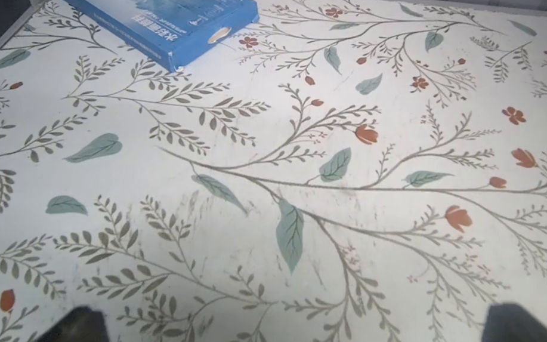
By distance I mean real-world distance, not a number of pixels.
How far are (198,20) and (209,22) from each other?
0.033 feet

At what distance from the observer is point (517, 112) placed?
0.289m

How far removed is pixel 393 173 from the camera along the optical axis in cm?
25.4

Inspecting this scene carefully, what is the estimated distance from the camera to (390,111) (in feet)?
0.938

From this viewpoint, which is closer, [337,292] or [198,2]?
[337,292]

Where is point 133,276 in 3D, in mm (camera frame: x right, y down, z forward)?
(-69, 46, 213)

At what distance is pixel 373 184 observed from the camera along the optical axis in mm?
249

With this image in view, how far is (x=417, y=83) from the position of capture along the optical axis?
0.305 metres

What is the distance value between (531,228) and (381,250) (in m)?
0.092

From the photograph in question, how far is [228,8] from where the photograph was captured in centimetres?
32.3

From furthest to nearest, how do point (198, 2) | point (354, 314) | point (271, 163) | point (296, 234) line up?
point (198, 2) > point (271, 163) > point (296, 234) > point (354, 314)

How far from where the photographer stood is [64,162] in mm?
252

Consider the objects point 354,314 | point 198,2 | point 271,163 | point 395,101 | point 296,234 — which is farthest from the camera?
point 198,2

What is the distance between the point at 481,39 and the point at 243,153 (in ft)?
0.804

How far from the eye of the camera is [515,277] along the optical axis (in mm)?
217

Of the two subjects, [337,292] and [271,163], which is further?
[271,163]

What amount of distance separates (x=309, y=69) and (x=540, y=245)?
18.4 cm

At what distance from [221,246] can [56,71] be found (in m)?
0.188

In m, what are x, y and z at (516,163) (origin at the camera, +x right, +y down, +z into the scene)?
(0.161, -0.006, 0.262)

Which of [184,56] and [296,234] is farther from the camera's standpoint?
[184,56]

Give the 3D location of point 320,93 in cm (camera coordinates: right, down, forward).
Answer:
(3.5, -5.5, 29.4)

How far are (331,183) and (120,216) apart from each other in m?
0.121

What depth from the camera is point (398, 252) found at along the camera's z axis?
0.224 m
